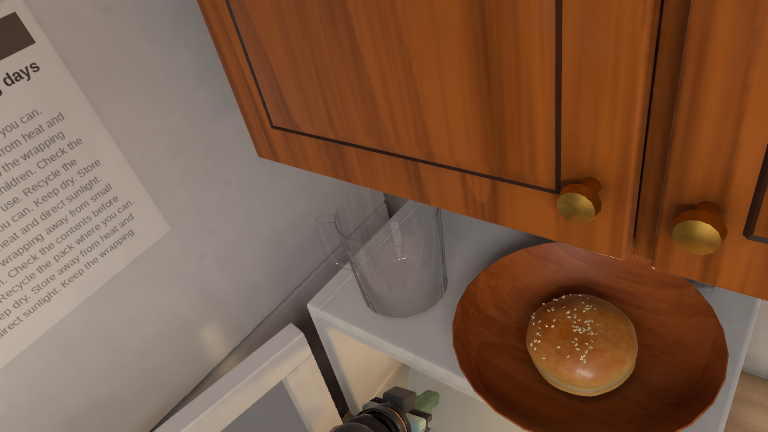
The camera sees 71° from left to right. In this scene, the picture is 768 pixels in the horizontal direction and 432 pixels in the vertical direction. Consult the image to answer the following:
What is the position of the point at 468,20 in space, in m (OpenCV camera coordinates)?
(0.053, -0.122, 0.339)

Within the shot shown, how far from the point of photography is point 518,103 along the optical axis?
0.354 metres

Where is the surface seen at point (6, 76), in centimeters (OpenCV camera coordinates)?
(-33.1, -12.2, 47.7)

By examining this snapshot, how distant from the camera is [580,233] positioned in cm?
39.6

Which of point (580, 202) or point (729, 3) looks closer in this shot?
point (729, 3)

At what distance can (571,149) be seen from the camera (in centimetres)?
35.8

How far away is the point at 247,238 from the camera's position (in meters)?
0.748

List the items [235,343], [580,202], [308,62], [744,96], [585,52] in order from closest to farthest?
[744,96]
[585,52]
[580,202]
[308,62]
[235,343]

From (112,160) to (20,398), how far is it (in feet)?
0.855

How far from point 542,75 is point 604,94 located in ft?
0.126

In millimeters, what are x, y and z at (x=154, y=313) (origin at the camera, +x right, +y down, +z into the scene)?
(-278, 118, 659)

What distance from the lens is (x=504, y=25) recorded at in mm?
327

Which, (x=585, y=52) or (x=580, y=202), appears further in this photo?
(x=580, y=202)

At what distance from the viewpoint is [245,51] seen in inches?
19.80

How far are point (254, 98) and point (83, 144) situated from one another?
177mm

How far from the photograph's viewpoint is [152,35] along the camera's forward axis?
57.2cm

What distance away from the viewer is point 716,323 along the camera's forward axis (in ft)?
1.661

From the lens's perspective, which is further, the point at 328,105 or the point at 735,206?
the point at 328,105

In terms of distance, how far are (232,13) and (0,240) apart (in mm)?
301

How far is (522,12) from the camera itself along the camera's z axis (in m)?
0.315

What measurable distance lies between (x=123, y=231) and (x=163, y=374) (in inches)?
8.14

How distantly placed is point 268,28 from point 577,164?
275mm

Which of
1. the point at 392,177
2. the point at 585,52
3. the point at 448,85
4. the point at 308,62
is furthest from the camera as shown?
the point at 392,177
